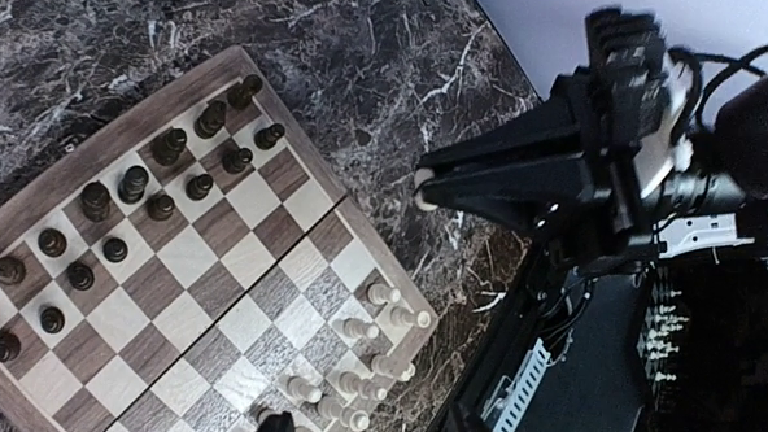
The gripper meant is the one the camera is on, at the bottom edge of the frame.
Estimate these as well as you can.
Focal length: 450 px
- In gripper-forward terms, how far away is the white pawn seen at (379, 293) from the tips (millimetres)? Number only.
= 217
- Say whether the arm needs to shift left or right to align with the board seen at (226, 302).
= left
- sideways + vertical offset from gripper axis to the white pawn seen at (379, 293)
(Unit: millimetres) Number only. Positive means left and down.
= [-10, 120]
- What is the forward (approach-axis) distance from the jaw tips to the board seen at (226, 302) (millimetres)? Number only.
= 163
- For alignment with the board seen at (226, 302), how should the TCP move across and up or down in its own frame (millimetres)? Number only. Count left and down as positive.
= [92, 91]
